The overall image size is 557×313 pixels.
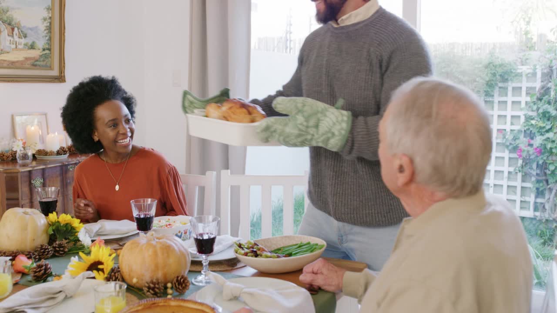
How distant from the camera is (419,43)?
1.48 m

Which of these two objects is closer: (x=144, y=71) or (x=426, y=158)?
(x=426, y=158)

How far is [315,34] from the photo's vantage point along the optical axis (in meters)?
1.78

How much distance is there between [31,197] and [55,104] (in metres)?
0.92

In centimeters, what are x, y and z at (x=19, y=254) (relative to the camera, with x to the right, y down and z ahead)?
(-76, 29, 153)

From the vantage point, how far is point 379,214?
5.10ft

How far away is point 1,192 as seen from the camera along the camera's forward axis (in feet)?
9.39

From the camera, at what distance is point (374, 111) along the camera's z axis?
157cm

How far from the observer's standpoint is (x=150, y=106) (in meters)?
4.10

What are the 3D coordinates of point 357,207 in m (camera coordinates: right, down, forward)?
(0.24, 0.15, 1.57)

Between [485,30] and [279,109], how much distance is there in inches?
84.2

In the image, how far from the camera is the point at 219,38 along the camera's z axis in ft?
11.6

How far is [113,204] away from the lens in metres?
2.26

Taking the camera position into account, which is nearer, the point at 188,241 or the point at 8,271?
the point at 8,271

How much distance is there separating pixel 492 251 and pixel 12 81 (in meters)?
3.28

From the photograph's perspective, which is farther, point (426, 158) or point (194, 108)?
point (194, 108)

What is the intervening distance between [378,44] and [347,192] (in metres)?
0.45

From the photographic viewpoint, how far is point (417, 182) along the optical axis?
3.08ft

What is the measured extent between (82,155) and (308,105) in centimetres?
239

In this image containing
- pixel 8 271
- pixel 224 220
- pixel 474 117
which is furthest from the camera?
pixel 224 220

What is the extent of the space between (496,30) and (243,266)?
2.35 metres

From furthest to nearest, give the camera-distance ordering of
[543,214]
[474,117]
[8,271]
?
[543,214], [8,271], [474,117]

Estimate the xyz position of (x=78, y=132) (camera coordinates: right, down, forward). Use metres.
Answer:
(-0.92, -0.11, 2.42)
